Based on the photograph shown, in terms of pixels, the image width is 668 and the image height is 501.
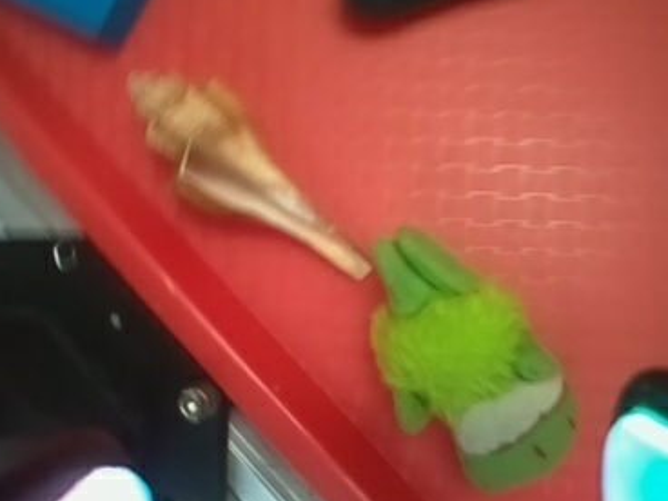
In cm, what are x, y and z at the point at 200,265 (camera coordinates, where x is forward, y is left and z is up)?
(18.3, 4.0, -0.5)

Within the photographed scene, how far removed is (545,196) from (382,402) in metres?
0.079

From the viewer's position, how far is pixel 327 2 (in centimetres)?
18.8

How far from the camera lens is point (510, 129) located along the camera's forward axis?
180mm

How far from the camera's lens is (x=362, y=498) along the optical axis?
0.159m

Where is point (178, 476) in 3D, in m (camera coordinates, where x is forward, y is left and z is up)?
(0.163, 0.042, -0.061)

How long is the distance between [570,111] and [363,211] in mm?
71

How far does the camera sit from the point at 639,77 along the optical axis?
0.177 metres

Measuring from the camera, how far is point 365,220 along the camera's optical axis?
182 millimetres

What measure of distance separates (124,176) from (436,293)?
4.16 inches

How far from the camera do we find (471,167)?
0.180 m

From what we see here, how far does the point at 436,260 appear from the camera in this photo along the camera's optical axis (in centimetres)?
14.5

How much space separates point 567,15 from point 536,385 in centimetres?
11.7

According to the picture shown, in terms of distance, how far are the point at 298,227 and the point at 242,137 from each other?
0.095ft

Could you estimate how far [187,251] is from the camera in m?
0.184

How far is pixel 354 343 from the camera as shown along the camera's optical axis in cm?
17.9

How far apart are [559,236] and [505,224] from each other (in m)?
0.017

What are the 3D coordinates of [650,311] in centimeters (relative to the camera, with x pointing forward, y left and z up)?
(17.2, -9.5, -1.8)
